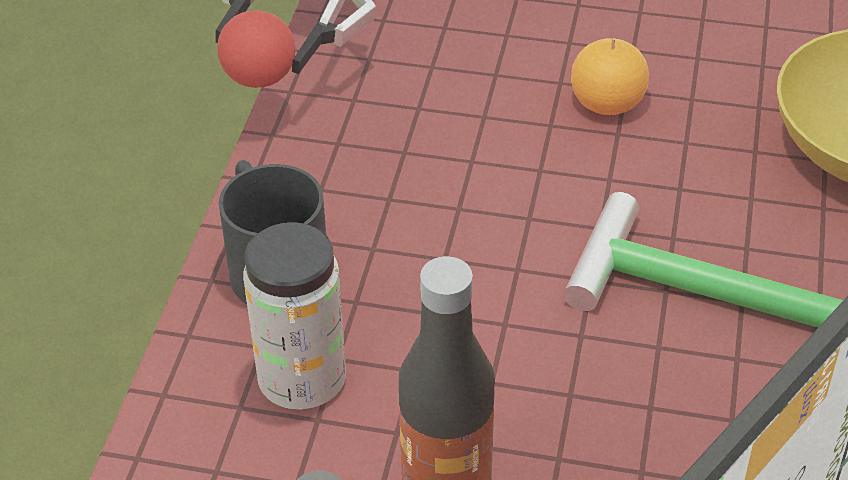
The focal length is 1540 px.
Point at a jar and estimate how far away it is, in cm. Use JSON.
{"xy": [295, 315], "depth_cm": 103.2}
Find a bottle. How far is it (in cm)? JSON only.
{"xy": [446, 384], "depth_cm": 92.2}
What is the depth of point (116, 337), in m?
2.033
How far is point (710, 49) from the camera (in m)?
1.396
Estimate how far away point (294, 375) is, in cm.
107.7
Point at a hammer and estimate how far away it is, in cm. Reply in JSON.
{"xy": [680, 272], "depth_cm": 117.2}
